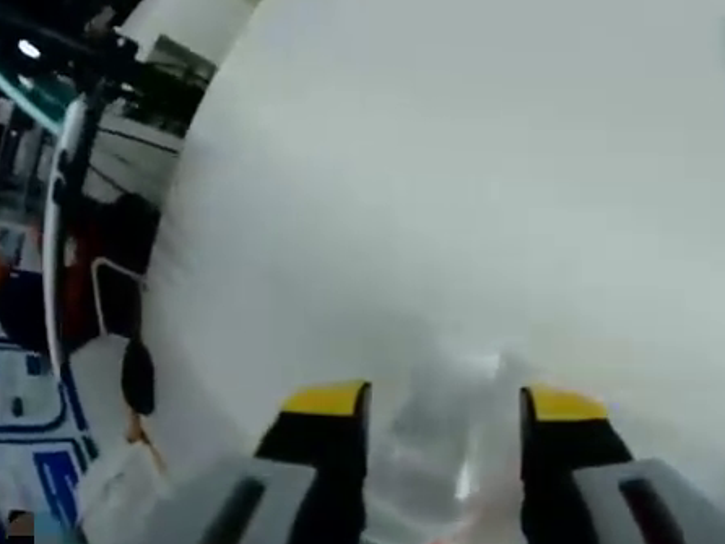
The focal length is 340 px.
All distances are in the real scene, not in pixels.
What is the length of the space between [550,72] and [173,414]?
1.503 ft

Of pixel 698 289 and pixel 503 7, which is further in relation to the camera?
pixel 503 7

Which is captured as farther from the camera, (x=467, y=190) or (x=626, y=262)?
(x=467, y=190)

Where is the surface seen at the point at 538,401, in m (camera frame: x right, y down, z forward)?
(0.050, 0.041, 0.087)

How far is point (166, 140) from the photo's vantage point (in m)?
1.38

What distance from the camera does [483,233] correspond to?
15.0 centimetres

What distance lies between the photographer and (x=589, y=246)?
0.12 m

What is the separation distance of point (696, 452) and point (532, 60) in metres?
0.22

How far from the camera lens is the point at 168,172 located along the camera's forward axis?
130.5 centimetres

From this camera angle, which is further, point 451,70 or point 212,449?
point 212,449

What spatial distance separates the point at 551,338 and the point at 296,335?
0.485 ft

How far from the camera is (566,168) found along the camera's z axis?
0.422 feet

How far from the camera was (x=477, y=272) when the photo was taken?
15.1 cm

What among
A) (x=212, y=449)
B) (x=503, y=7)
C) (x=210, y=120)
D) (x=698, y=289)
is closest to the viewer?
(x=698, y=289)

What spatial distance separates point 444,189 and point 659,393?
0.14 meters

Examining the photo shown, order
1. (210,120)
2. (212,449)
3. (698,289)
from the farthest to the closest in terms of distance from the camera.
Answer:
(210,120)
(212,449)
(698,289)

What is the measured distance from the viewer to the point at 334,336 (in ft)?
0.64

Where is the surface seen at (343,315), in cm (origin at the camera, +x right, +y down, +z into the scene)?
(-1.1, 2.5, 19.2)

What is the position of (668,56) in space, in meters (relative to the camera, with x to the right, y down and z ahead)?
(0.150, -0.111, 0.093)

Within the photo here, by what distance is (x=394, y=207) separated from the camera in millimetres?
177

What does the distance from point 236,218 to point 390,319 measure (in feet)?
0.51

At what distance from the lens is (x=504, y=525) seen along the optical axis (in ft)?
0.44

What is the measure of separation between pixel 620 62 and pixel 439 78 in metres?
0.10
